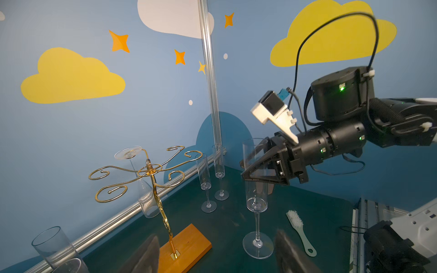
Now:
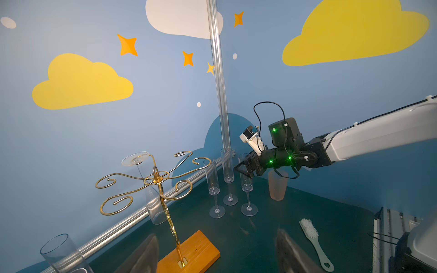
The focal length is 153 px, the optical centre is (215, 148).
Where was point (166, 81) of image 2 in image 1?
[158, 78]
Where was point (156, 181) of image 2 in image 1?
[149, 173]
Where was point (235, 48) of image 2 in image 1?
[225, 49]
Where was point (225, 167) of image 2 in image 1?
[217, 164]
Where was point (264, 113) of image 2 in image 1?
hidden
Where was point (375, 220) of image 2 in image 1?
[354, 210]
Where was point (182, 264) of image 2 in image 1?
[175, 256]
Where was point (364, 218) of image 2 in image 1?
[343, 208]
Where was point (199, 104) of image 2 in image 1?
[190, 102]
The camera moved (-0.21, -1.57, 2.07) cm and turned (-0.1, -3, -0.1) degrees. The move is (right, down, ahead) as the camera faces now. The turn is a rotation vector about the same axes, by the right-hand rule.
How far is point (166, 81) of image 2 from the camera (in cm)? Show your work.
Same point in image 1: (158, 78)
Lens distortion: small, but non-square pixels can throw off triangulation
Depth by eye ≈ 62.3 cm
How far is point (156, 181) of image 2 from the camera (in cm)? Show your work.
Same point in image 1: (149, 173)
Lens distortion: small
Corrected for the turn = (149, 173) rotated by (0.1, 3, 0.1) degrees = (158, 172)
Disparity in y = 172 - 181 = -9 px, too small to triangulate
Depth by eye ≈ 34.3 cm
